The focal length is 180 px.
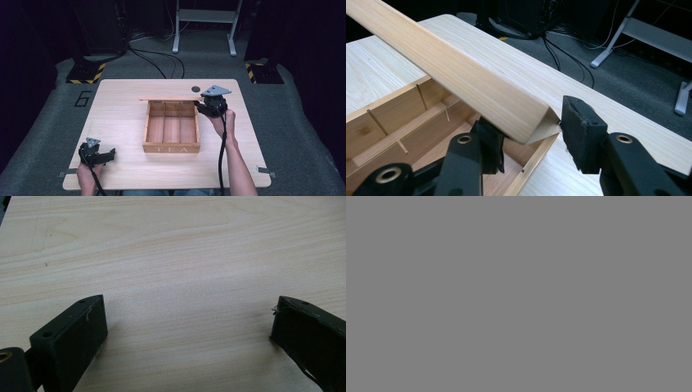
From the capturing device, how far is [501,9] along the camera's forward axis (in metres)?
1.73

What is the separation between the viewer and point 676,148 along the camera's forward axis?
37.3cm

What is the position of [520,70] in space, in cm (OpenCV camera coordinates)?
(0.4, -7.3, 46.4)

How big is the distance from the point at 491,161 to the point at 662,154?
42.0 cm

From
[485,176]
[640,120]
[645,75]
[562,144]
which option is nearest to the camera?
[485,176]

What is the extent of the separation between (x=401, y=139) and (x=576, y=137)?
0.22m

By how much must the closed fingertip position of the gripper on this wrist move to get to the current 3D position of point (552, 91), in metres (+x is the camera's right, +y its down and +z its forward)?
(0.072, -0.023, 0.317)

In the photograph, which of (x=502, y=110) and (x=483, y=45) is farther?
(x=483, y=45)

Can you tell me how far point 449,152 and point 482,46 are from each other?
0.48 meters

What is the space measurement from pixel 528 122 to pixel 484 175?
237 mm

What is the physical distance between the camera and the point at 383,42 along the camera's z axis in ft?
1.46

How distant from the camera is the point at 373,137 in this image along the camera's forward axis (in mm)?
259

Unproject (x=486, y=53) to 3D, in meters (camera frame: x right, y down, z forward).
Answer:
(-0.088, -0.122, 0.489)

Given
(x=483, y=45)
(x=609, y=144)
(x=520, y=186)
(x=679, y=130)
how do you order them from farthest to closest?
(x=679, y=130), (x=483, y=45), (x=520, y=186), (x=609, y=144)

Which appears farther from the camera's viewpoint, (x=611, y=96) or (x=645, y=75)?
(x=645, y=75)

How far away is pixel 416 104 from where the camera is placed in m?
0.29

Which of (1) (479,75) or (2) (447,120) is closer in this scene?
(1) (479,75)

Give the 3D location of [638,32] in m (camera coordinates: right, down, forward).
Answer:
(1.133, -0.620, 1.664)

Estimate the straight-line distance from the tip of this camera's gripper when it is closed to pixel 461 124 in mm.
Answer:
231

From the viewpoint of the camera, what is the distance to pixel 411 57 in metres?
0.08

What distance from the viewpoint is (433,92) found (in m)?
0.31

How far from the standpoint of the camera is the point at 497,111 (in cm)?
6.8

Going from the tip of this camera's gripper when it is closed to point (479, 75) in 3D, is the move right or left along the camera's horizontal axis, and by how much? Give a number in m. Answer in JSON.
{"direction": "left", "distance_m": 0.025}

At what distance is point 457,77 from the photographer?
0.245 feet

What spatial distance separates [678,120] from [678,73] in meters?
0.83

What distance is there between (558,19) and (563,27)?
0.478 ft

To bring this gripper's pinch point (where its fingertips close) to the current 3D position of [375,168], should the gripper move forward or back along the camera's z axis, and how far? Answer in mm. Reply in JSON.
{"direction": "forward", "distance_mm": 93}
